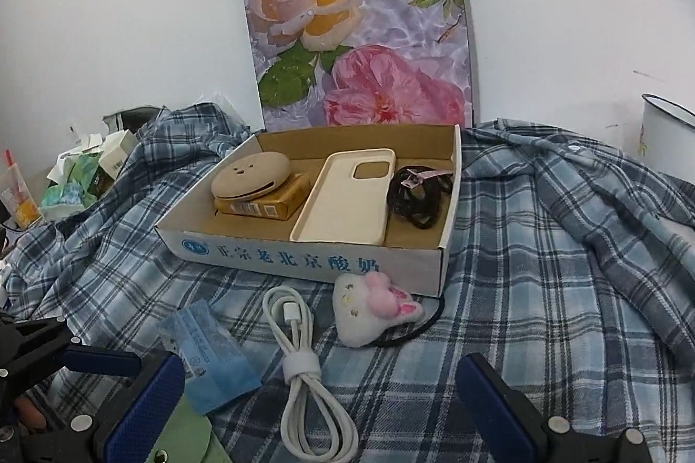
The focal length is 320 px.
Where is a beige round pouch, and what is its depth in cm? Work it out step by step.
Position in the image: (251, 174)
Opposite edges: (211, 192), (290, 162)
Apparent size = √((290 − 211)² + (192 − 162)²) = 85 px
Actual size ≈ 8.1 cm
Depth = focal length × actual size ÷ apparent size = 320 × 8.1 ÷ 85 = 30.5 cm
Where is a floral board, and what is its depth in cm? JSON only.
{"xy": [361, 31], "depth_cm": 30.2}
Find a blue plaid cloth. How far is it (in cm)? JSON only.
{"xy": [555, 303], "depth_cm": 15.8}
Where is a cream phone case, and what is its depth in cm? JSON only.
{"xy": [345, 197], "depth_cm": 28.4}
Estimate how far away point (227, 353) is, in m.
0.160
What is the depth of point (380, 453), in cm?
12.9
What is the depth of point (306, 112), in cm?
40.1
